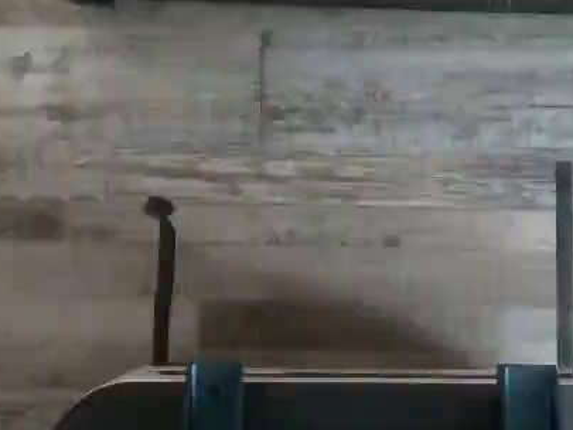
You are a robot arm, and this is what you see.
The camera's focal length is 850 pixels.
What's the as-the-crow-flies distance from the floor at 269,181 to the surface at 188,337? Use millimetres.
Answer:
204 mm
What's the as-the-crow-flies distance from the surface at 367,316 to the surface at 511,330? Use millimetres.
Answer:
166 mm
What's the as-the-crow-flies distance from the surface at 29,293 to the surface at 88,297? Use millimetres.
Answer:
69 mm
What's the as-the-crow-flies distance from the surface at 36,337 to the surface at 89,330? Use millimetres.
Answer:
63 mm
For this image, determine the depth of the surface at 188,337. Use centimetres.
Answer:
98.7 cm
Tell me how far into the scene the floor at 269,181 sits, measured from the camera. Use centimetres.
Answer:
99.2 cm
